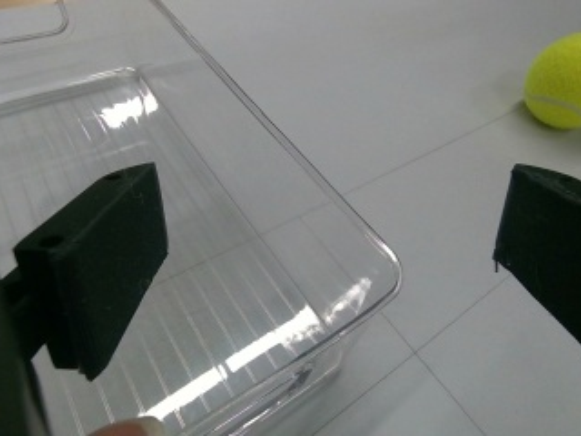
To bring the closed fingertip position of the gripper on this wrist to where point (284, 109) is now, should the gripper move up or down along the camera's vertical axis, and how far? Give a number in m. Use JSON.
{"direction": "up", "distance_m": 0.071}

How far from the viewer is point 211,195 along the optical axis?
0.217m

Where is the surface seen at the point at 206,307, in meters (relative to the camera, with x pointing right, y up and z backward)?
(-0.037, -0.040, -0.176)

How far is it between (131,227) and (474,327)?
0.165 metres

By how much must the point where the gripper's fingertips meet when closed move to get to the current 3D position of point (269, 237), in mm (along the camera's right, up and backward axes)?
(-20, -14, -97)

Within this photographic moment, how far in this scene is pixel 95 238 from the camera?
0.072m

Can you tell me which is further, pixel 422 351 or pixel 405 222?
pixel 405 222

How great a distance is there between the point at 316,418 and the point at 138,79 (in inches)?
9.63

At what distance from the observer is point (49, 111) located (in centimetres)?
24.6

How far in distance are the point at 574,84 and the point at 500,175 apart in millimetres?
81

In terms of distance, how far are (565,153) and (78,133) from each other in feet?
1.079

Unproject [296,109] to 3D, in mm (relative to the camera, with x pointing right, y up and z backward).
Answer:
(5, 76, -276)

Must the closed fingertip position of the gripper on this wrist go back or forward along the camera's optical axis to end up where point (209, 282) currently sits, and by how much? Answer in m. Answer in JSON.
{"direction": "forward", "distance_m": 0.077}

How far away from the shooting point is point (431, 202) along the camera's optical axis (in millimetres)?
233

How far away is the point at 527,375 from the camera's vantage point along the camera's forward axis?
17.1 centimetres

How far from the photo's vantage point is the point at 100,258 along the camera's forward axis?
0.074 metres

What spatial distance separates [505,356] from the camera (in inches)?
6.93

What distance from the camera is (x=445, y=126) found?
283 millimetres

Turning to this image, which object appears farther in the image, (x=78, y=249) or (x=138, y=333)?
(x=138, y=333)

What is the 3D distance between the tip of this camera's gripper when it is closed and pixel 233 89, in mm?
80

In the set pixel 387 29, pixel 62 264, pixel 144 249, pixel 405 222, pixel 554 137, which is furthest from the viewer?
pixel 387 29

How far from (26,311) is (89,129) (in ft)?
0.661

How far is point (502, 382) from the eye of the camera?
0.168 m

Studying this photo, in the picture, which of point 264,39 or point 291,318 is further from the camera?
point 264,39

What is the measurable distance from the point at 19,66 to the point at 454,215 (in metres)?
0.303

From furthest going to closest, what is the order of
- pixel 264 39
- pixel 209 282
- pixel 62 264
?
pixel 264 39, pixel 209 282, pixel 62 264

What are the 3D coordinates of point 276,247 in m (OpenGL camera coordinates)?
(-0.007, -0.015, -0.200)
